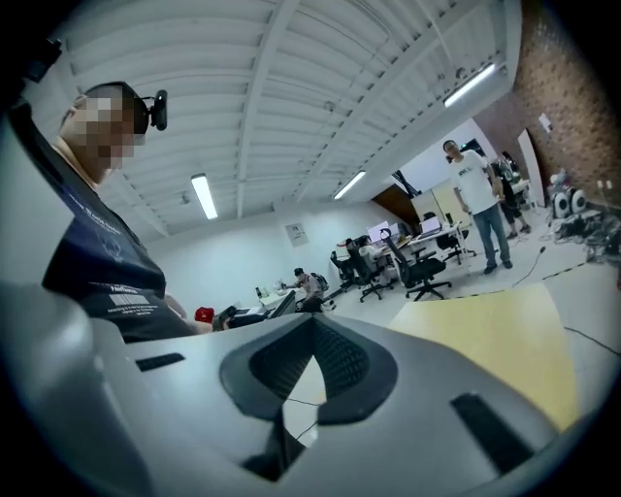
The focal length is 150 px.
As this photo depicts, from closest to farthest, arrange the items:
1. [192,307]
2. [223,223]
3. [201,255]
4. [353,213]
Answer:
[192,307], [201,255], [223,223], [353,213]

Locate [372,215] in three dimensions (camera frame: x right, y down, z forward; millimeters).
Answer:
(2226, -1022, 5227)

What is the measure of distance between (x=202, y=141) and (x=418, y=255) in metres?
3.35

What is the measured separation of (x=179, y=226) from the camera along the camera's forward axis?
2.62 m

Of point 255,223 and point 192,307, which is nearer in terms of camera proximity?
point 192,307

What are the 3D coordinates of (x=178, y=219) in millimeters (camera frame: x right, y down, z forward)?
(-2893, -505, 2497)

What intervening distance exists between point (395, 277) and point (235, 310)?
3.34m

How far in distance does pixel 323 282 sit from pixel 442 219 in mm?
4713

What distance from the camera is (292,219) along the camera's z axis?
3861mm

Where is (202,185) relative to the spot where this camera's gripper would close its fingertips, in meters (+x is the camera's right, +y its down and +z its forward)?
(-1.410, -0.792, 1.457)

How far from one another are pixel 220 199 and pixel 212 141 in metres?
1.42

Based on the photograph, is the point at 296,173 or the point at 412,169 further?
the point at 412,169

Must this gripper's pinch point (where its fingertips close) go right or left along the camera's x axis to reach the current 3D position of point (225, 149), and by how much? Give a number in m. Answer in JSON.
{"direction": "left", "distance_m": 1.187}

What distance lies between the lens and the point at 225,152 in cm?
171.0

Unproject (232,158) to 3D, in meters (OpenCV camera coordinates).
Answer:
(-1.199, -1.268, 1.867)

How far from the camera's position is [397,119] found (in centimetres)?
208.5

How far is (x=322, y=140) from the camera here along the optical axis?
2.22 metres

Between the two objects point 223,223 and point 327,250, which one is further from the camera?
point 327,250

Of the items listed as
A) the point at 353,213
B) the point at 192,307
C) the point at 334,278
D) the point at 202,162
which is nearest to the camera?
the point at 202,162

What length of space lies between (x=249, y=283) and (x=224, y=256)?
824 mm

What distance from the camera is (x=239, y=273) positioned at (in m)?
2.99

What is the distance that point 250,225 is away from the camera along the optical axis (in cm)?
341.2

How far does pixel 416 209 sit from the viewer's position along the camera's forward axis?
481.5 centimetres

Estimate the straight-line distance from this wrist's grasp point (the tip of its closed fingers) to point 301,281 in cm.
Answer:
292.3

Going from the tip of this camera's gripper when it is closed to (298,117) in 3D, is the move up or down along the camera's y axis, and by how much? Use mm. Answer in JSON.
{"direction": "up", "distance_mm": 1760}

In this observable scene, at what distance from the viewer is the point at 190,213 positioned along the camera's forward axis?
2.54 m

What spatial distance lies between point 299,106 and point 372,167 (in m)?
2.57
